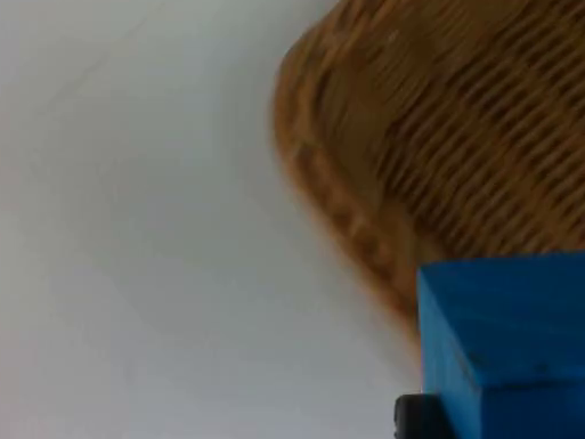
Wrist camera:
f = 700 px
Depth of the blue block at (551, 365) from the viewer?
Its depth is about 8.0 cm.
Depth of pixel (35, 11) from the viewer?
Its depth is about 30.6 cm.
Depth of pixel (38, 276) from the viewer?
Its depth is about 29.5 cm.
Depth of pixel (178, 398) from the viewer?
Its depth is about 28.5 cm.
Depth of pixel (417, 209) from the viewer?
Its depth is about 27.3 cm.
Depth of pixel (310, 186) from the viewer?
Its depth is about 22.6 cm.
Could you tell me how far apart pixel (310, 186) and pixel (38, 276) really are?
It's about 13.5 cm.
